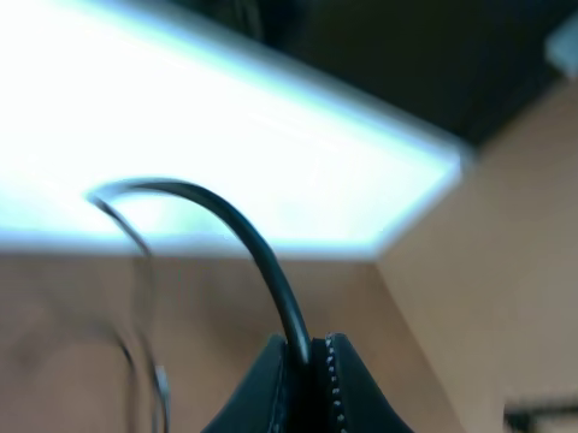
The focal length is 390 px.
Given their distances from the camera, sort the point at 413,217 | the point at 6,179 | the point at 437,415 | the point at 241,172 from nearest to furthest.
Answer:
the point at 6,179
the point at 241,172
the point at 437,415
the point at 413,217

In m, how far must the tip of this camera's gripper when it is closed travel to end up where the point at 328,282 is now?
0.85

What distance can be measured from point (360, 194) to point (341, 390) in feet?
2.66

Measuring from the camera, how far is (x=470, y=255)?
90.5cm

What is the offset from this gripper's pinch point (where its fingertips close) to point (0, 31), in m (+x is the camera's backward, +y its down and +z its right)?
(-0.268, -0.201, -0.264)

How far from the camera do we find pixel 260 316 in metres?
0.75

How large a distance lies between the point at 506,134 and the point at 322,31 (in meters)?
0.53

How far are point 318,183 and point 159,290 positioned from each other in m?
0.35

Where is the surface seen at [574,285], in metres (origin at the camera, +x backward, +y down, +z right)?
(-0.741, 0.137, 0.567)

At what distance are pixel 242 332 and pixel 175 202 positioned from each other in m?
0.26

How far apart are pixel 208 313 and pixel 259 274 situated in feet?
0.52

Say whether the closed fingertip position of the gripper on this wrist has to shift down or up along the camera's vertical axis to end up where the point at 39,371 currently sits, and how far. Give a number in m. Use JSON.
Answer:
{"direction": "down", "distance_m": 0.157}

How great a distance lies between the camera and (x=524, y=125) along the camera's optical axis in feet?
2.75

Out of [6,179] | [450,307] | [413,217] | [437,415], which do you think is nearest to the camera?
[6,179]

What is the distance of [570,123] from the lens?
770mm

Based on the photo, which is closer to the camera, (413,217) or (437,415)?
(437,415)

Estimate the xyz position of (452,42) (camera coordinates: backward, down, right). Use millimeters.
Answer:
(-713, -326, 305)

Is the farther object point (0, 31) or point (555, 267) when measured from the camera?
point (555, 267)

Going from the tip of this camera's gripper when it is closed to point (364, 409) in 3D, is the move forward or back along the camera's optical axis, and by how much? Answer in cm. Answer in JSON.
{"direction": "back", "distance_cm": 3.6}

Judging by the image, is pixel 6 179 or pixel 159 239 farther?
pixel 159 239

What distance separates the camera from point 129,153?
0.53 metres

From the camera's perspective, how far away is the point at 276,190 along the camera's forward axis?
2.398 ft

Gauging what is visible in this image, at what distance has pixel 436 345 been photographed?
954 mm

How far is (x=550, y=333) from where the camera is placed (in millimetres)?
766

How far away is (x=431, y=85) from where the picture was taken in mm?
766

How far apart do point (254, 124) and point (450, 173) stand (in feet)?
1.95

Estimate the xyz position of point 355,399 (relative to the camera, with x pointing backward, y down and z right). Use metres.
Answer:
(-0.062, 0.030, 0.011)
